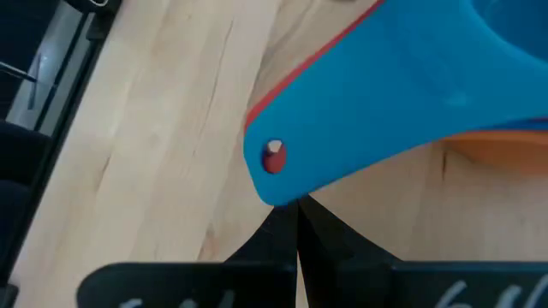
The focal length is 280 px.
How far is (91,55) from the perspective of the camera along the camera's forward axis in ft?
0.73

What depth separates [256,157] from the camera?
8.8 cm

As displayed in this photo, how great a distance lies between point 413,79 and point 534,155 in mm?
78

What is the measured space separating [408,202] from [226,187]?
0.285 feet

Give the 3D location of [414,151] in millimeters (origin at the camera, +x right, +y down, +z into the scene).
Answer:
(61, -2, 116)

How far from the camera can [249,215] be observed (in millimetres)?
138

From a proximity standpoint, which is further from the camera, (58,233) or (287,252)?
(58,233)

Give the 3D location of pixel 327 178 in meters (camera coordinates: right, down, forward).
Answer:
(0.015, 0.006, 0.073)

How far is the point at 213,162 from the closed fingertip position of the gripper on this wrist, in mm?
63

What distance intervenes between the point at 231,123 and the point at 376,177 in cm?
8.1

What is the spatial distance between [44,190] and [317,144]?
0.23m

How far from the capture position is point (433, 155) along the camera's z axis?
113 millimetres

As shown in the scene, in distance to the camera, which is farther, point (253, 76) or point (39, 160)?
point (39, 160)

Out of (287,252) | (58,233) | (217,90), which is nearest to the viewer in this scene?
(287,252)

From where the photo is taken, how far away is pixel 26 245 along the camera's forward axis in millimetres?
199

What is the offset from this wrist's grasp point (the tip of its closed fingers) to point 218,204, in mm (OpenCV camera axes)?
(-38, 6, 37)

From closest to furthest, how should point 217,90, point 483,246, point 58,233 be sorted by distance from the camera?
point 483,246, point 217,90, point 58,233

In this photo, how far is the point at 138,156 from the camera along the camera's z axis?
0.18 metres

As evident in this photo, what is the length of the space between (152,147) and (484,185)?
0.560 ft

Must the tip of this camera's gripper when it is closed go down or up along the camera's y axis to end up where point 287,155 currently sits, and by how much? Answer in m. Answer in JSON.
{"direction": "up", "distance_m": 0.019}

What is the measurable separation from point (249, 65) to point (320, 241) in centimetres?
12.0

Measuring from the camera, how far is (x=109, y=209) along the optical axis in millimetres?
176

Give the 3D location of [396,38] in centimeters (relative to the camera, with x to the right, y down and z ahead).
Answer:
(2.8, -2.7, 6.2)

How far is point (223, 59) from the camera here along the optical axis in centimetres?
16.8

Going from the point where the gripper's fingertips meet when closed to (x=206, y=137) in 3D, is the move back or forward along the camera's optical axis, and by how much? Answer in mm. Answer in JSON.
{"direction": "forward", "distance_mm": 50}

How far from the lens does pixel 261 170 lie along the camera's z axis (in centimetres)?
8.6

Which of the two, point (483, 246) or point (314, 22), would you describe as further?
point (314, 22)
